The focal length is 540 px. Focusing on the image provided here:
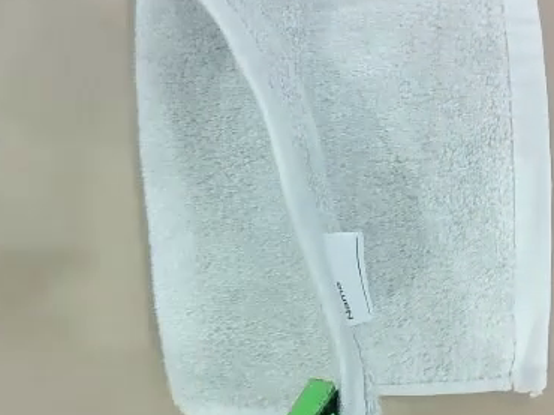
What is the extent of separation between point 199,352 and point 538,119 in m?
0.197

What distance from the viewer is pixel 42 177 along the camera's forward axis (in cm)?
26.9

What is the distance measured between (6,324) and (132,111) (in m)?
0.143

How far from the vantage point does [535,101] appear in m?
0.225

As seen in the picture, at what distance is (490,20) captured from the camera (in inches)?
8.88

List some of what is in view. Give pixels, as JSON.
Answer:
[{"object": "small white label", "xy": [349, 279]}]

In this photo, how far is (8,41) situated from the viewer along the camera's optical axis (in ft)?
0.879

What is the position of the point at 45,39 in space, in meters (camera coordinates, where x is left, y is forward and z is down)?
(0.124, 0.264, -0.091)

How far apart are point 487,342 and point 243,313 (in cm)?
11.7

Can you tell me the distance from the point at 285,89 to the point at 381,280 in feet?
0.319

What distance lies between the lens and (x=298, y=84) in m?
0.242

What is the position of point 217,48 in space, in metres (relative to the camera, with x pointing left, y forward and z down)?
(0.028, 0.248, -0.075)

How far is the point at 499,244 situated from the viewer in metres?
0.233

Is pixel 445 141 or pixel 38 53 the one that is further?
pixel 38 53

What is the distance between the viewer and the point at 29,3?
26.4cm

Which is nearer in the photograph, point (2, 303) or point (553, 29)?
point (553, 29)

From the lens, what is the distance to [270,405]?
0.258 m

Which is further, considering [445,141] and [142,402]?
[142,402]
